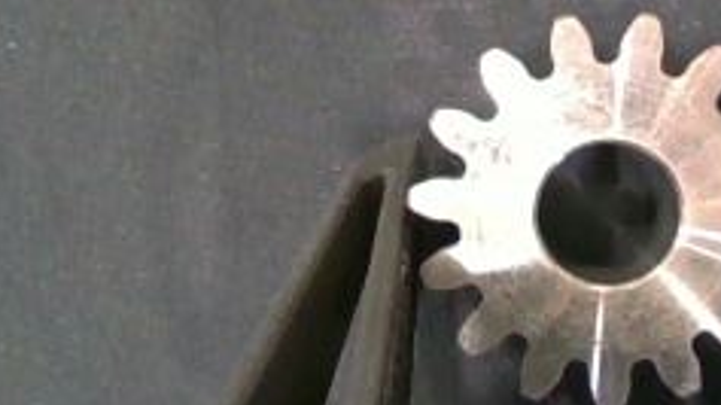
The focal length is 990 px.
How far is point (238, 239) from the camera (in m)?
0.13
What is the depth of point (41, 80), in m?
0.13
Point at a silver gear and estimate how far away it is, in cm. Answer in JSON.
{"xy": [616, 324], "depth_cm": 10.9}
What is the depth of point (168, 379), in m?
0.13
